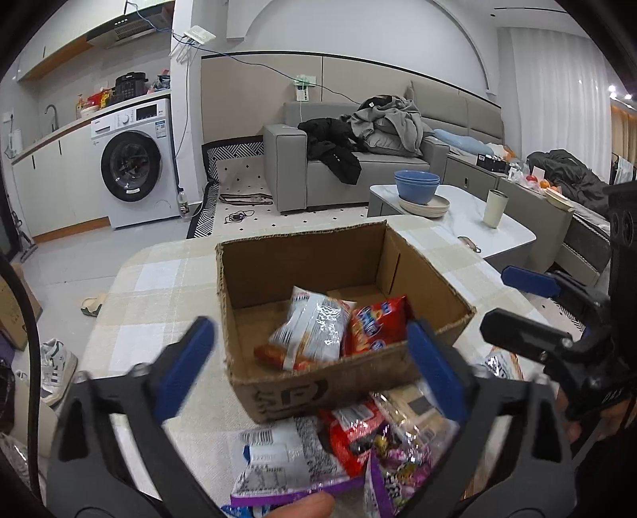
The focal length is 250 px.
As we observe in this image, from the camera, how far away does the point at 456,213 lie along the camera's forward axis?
1008 mm

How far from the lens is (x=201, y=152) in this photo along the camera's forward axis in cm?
208.2

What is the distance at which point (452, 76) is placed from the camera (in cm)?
239.7

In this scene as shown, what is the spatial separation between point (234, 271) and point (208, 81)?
2631mm

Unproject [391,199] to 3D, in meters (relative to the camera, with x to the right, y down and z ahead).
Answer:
(0.370, -0.236, 1.065)

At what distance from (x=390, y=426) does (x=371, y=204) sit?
3.596 feet

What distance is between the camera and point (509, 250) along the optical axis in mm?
732

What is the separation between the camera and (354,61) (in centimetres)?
219.1

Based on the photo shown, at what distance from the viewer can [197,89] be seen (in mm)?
1747

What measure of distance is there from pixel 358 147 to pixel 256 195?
3.422 ft

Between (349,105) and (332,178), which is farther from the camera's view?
(349,105)

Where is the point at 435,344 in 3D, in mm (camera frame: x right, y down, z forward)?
(57, 42, 96)

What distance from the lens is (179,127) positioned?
1.482 meters

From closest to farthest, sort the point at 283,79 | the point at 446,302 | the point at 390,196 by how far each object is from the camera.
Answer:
the point at 446,302 → the point at 390,196 → the point at 283,79

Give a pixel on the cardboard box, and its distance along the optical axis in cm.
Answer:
(303, 259), 33.9 cm

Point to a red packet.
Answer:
(374,323)

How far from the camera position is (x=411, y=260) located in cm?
29.7

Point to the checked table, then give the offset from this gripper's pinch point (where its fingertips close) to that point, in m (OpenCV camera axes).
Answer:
[159,279], offset (-0.284, 0.019, 0.269)

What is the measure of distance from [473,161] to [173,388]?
83.02 inches

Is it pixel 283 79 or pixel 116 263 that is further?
pixel 283 79

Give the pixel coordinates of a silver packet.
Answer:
(315, 327)
